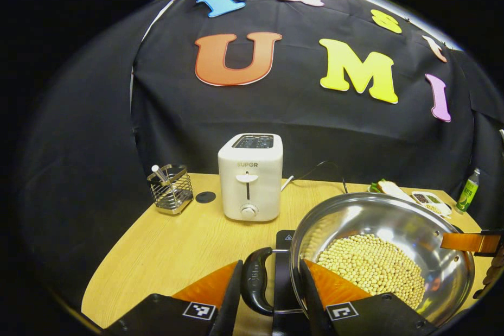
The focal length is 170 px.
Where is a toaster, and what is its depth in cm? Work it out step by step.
Pixel: (249, 157)
Opposite edges: (219, 176), (281, 178)
Apparent size = sqrt((281 - 219)^2 + (178 - 176)^2) = 62 px
Physical size ≈ 11.3 cm
Distance = focal length * physical size / apparent size = 170 * 11.3 / 62 = 31.0 cm
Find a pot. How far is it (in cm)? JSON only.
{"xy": [360, 213], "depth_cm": 22.1}
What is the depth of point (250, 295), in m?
0.107
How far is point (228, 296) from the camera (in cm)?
8.1
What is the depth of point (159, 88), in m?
0.462
